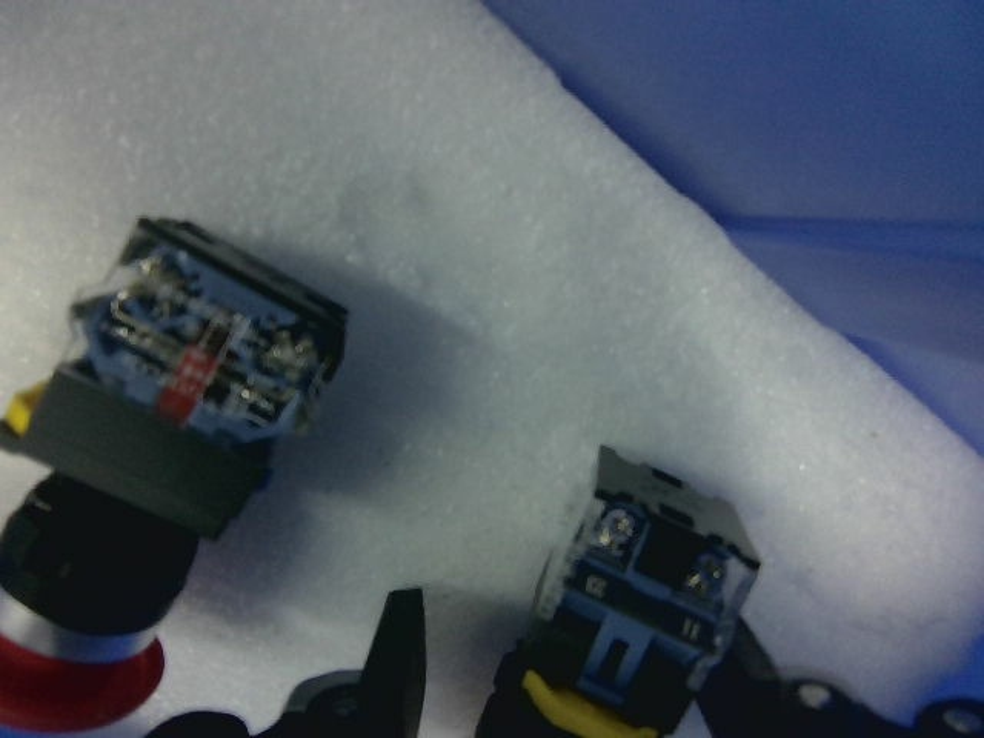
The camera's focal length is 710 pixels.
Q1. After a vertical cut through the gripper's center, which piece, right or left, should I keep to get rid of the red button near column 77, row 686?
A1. right

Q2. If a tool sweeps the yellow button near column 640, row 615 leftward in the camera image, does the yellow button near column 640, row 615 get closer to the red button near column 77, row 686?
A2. yes

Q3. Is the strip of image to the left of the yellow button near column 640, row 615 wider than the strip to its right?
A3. yes

